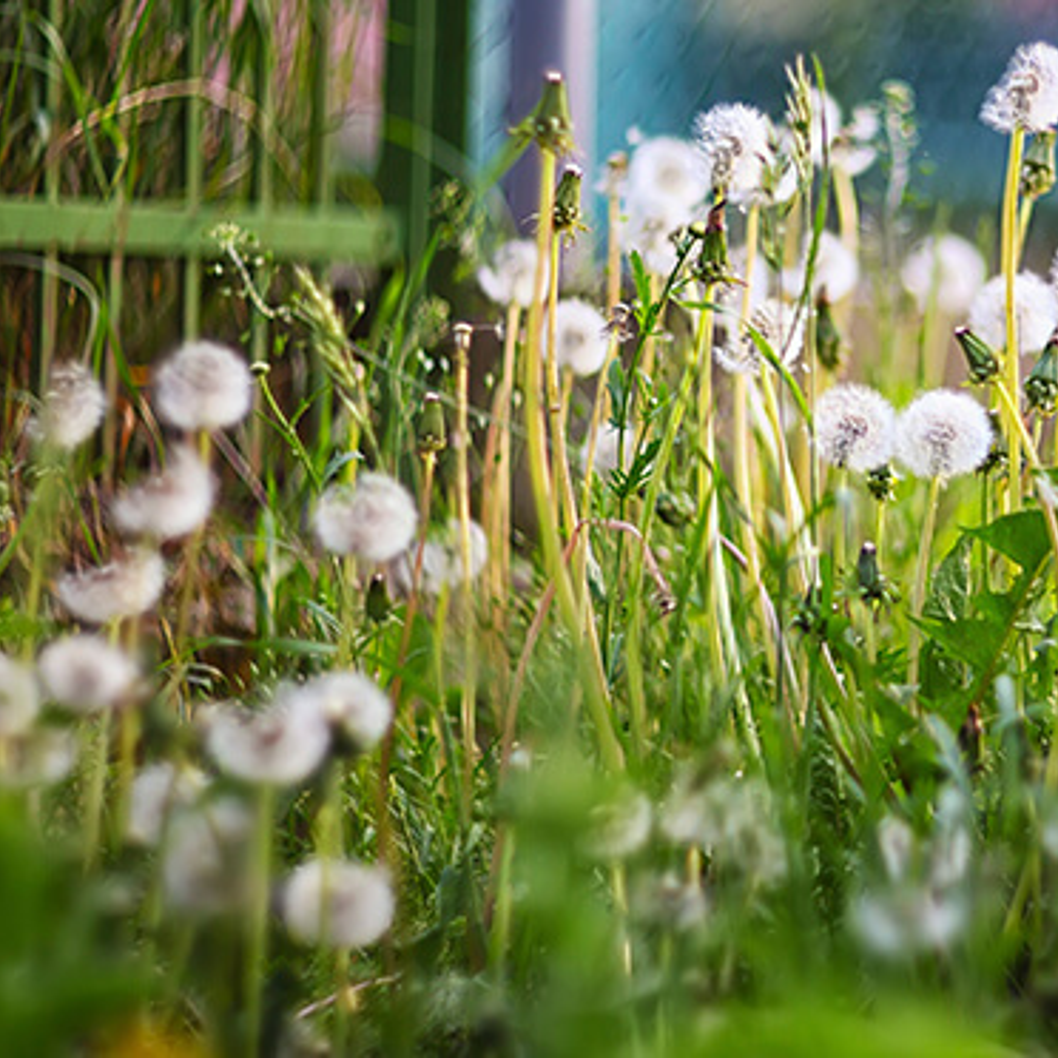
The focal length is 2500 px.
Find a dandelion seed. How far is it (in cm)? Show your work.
Location: (268, 740)
Opposite edges: (206, 738), (331, 743)
Apparent span = √((331 − 206)² + (743 − 738)²) = 125 px
Physical span ≈ 4.3 cm
Distance from the camera = focal length × physical span ÷ apparent span = 2500 × 4.3 ÷ 125 = 86.0 cm
